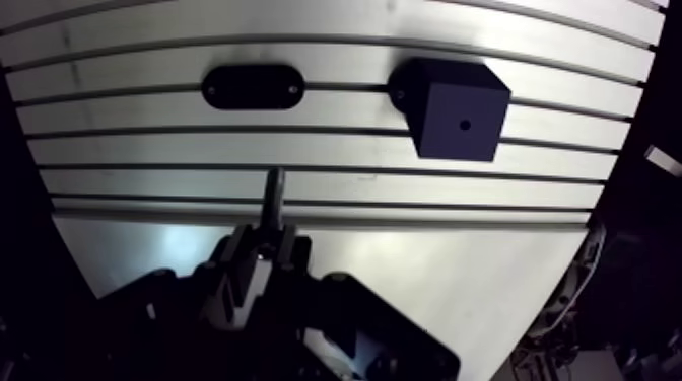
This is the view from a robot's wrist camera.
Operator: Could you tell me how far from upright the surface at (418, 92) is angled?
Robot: approximately 7°
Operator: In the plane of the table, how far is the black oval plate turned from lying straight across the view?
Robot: approximately 3°
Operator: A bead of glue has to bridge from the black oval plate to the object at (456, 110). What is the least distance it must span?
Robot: approximately 3.2 inches
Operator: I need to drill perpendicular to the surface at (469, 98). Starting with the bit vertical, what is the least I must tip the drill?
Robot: approximately 1°
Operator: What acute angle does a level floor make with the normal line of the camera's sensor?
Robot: approximately 54°
